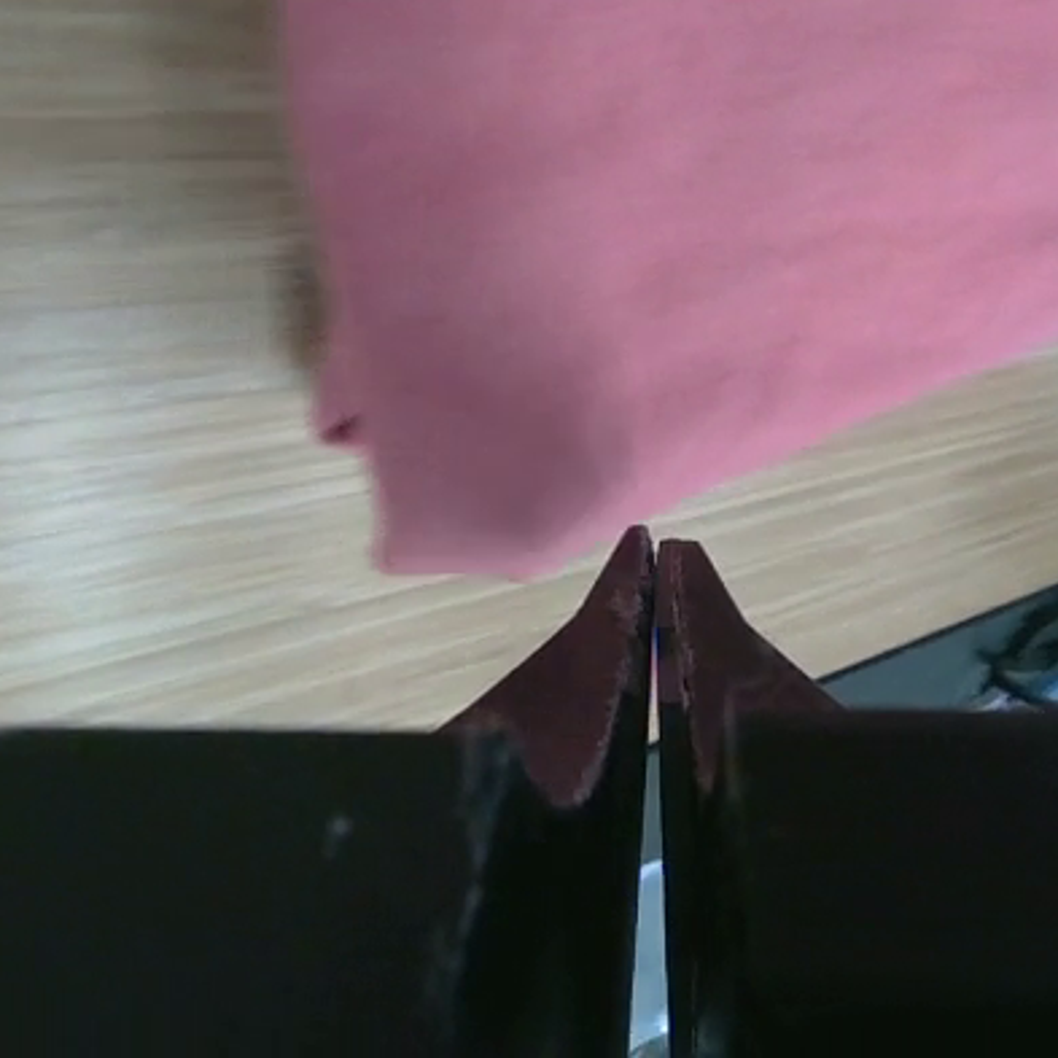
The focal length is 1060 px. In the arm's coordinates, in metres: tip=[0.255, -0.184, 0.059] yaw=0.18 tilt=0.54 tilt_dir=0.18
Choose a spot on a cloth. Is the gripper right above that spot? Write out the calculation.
Cloth: at (744, 103)
Spot straight below the gripper: (509, 333)
Error right in the picture ≈ 0.034 m
Error up in the picture ≈ 0.042 m
Picture right, in the arm's axes = (cos(yaw), sin(yaw)) = (cos(0.18), sin(0.18)) = (0.984, 0.179)
Picture up, in the arm's axes = (-sin(yaw), cos(yaw)) = (-0.179, 0.984)
Move = error right × picture right + error up × picture up = 0.034 × (0.984, 0.179) + 0.042 × (-0.179, 0.984) = (0.026, 0.047) m
New position = tip + move = (0.255, -0.184) + (0.026, 0.047) = (0.281, -0.137) m
Distance to move = √(0.026² + 0.047²) = 0.054 m
Lined up (within 0.02 m)? 0.054 ≥ 0.02, so no
